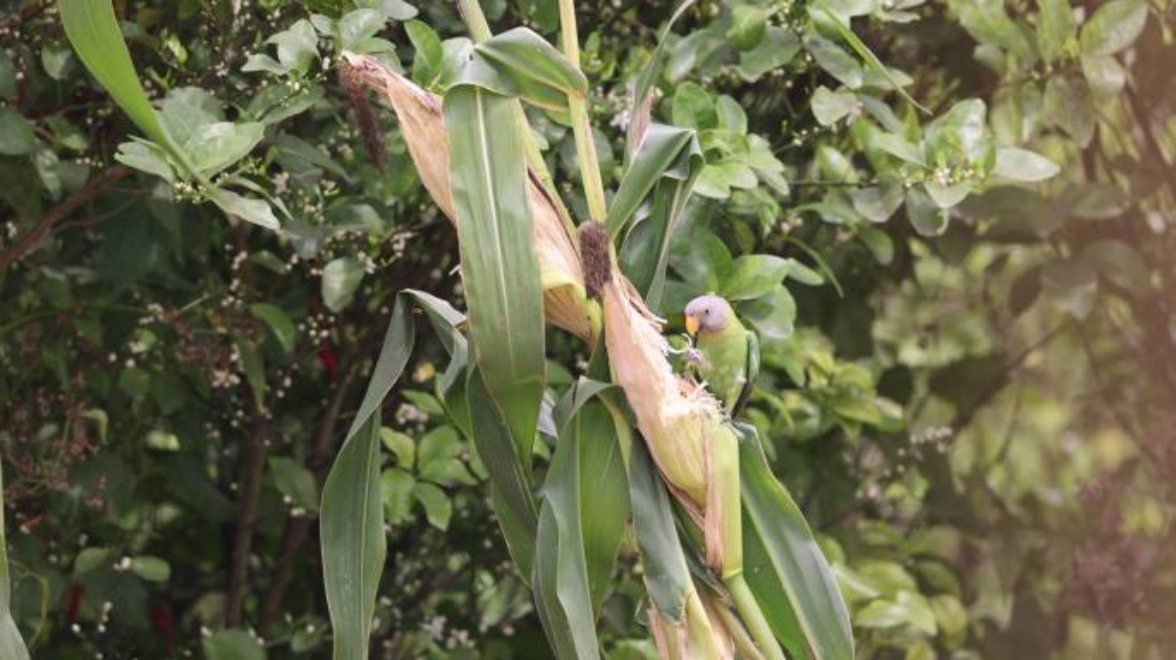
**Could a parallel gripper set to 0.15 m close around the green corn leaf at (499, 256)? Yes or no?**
Yes

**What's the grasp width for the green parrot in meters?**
0.07

